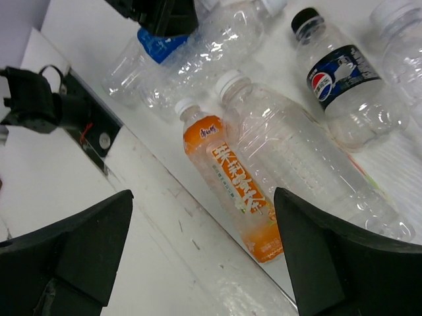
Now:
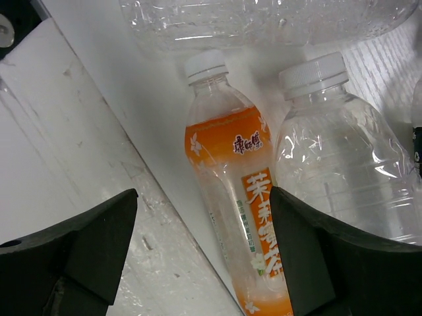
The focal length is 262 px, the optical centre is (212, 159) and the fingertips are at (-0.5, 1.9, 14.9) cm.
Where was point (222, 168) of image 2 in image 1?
[199, 150]
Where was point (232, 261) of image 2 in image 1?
[228, 213]
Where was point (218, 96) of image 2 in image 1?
[194, 117]
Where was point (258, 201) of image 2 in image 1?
[226, 163]
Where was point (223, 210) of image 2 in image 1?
[209, 176]
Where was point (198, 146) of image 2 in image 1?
[186, 144]
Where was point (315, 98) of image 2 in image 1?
[230, 92]
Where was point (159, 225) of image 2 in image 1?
[199, 226]
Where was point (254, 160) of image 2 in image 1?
[215, 139]
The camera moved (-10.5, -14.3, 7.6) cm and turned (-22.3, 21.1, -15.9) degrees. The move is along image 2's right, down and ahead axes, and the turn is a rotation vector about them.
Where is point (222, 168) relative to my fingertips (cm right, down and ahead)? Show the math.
In image 1: (199, 150)
Lens distortion: small
With the camera's turn undone = (199, 150) rotated by (22.3, -21.1, 15.9) degrees = (109, 15)
Parallax in y = 15 - 168 = -153 px
Pixels from centre = 15 - 159 = -144 px
Depth = (focal length * move down - pixels from centre * move ahead) / parallax = (262 * (-14.3) - (-144) * 7.6) / (-153) = (-3746.6 - (-1094.4)) / (-153) = -2652.2 / (-153) = 17.3 cm
Right of the camera = (x - centre x) * depth / focal length = (222 - 212) * 17.3 / 262 = 0.7 cm
Down from the camera = (y - centre y) * depth / focal length = (168 - 159) * 17.3 / 262 = 0.6 cm
Offset = (right, down, depth) - fingertips = (0.7, 0.6, 17.3) - (-0.5, 1.9, 14.9) = (1.2, -1.3, 2.4) cm
If I closed now, would that point be between the fingertips? no
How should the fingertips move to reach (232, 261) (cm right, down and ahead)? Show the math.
In image 1: (228, 213)
Lens distortion: small
With the camera's turn undone = (228, 213) rotated by (22.3, -21.1, 15.9) degrees = (127, 98)
Parallax in y = 98 - 261 = -163 px
Pixels from centre = 98 - 159 = -61 px
Depth = (focal length * move down - pixels from centre * move ahead) / parallax = (262 * (-14.3) - (-61) * 7.6) / (-163) = (-3746.6 - (-463.6)) / (-163) = -3283 / (-163) = 20.1 cm
Right of the camera = (x - centre x) * depth / focal length = (232 - 212) * 20.1 / 262 = 1.5 cm
Down from the camera = (y - centre y) * depth / focal length = (261 - 159) * 20.1 / 262 = 7.8 cm
Offset = (right, down, depth) - fingertips = (1.5, 7.8, 20.1) - (-0.5, 1.9, 14.9) = (2.0, 5.9, 5.2) cm
If I closed now, would that point be between the fingertips? no
